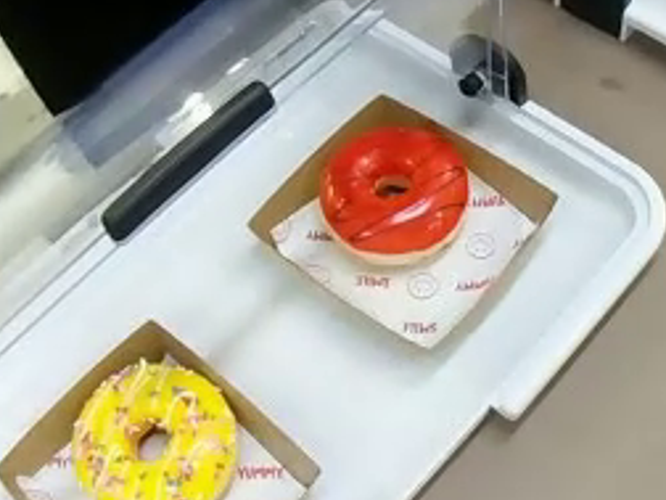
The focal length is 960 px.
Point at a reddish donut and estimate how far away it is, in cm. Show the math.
Pixel: (392, 186)
Opposite edges: (321, 195), (466, 195)
Size in pixels = 466 - 321 = 145 px
Actual size ~ 8.7 cm
Depth = focal length * actual size / size in pixels = 960 * 8.7 / 145 = 57.6 cm
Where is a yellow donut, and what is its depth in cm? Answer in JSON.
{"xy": [146, 398], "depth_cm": 50.8}
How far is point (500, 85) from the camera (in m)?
0.59
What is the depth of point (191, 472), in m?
0.48
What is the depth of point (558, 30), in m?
0.69
